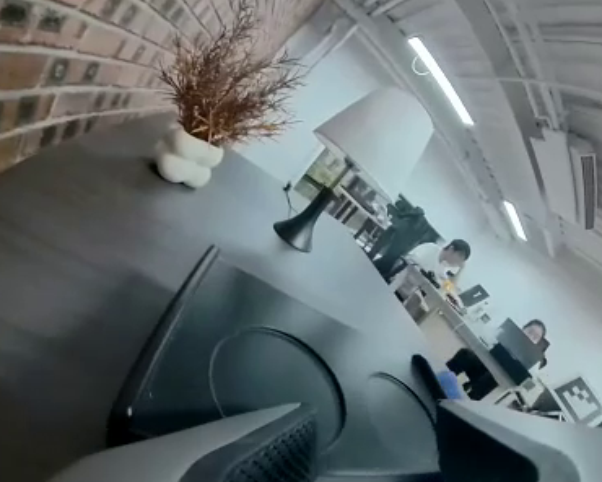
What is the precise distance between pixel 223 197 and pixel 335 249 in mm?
348

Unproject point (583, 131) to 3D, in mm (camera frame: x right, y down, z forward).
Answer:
(2517, -1203, 1287)

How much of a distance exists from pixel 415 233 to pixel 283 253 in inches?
79.47

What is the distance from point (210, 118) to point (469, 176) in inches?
165.78

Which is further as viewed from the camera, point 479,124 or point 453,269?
point 479,124

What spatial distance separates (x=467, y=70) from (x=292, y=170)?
258.2 centimetres

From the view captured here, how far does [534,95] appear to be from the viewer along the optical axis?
1.402m

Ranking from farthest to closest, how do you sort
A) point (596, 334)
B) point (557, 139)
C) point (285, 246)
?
point (596, 334)
point (557, 139)
point (285, 246)

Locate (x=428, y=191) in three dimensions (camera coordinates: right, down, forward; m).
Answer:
(2.069, -0.885, 3.710)

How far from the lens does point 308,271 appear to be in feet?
1.539

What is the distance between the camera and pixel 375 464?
107mm

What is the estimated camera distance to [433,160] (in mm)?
3503

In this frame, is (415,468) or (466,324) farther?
(466,324)

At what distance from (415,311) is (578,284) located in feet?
11.271

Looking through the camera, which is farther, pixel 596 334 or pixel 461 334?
pixel 596 334

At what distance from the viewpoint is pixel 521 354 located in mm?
951

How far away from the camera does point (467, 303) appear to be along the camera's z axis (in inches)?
60.97

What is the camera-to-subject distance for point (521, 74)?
1.353 m

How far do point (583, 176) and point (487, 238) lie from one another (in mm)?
2754

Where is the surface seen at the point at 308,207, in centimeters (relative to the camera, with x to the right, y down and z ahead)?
(1.4, -7.1, 53.3)

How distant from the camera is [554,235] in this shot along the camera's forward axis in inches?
106.60

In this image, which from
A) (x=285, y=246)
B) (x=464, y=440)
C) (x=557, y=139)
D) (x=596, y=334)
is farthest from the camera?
(x=596, y=334)

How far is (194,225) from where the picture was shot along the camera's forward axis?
1.166 feet
